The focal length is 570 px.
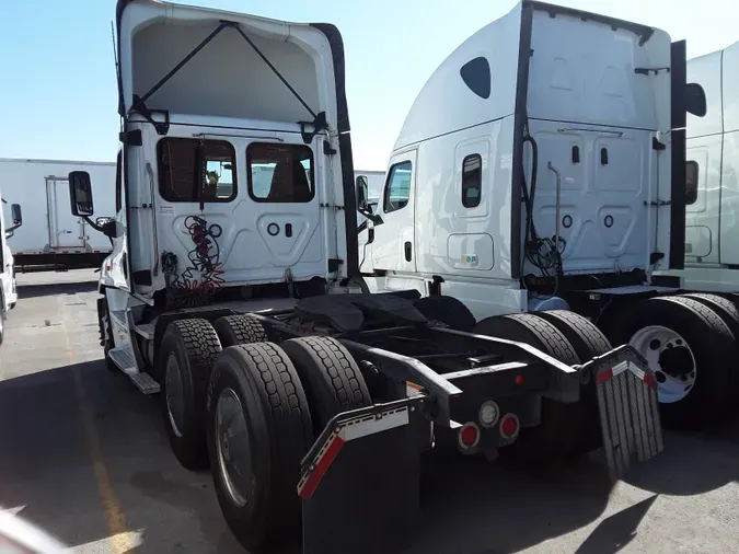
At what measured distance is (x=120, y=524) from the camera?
347cm

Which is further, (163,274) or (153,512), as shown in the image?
(163,274)

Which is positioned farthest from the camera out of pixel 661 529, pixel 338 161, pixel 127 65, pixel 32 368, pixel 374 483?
pixel 32 368

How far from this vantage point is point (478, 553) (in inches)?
120

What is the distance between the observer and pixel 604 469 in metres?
4.09

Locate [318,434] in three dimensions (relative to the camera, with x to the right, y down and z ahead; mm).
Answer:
(-276, 842, 3053)

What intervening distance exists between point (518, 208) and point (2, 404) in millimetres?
5718

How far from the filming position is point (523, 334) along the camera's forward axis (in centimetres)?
383

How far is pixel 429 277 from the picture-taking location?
692 cm

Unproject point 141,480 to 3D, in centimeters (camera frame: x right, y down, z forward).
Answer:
(-165, 147, 412)

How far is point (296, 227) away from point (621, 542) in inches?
169

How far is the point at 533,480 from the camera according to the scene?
3928 millimetres

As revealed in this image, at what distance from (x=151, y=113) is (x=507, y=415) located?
4.27 meters

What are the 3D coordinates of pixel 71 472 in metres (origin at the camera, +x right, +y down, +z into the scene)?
(-2.23, 1.46, 4.26)

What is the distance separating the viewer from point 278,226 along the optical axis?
6141 mm

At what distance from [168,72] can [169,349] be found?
2.96m

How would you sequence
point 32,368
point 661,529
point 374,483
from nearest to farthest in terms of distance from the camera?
point 374,483 < point 661,529 < point 32,368

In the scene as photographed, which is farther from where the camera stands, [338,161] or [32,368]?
[32,368]

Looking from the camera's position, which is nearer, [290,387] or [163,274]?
[290,387]

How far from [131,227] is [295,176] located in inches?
69.6

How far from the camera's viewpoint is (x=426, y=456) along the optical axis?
4289mm

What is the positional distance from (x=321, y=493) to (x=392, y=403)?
52 centimetres

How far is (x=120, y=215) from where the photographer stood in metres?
6.05
